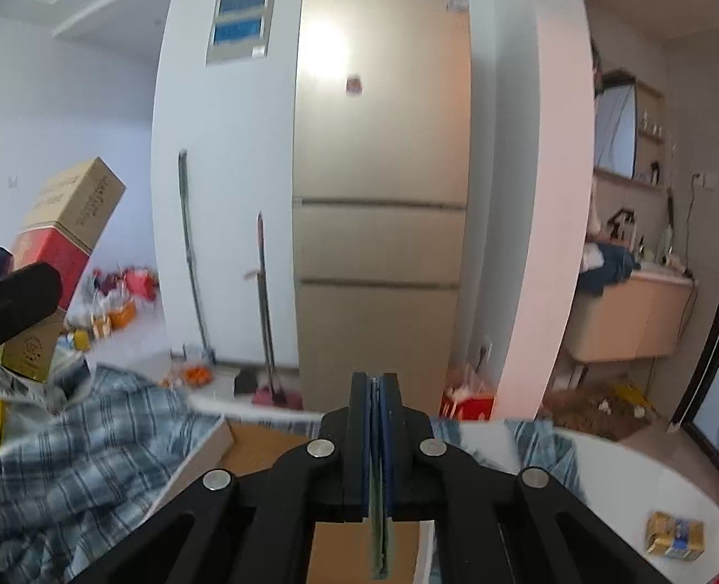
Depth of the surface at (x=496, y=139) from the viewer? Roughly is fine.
1305 mm.
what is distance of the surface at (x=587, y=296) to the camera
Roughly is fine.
1092 mm.
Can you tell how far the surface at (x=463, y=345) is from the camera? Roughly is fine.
1666 mm.
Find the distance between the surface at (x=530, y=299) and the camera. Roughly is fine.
1094 mm.
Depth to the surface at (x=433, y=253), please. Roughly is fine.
984 mm.
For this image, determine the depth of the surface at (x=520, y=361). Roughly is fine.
1184 mm.
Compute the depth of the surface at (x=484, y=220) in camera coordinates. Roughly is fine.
1458 mm.
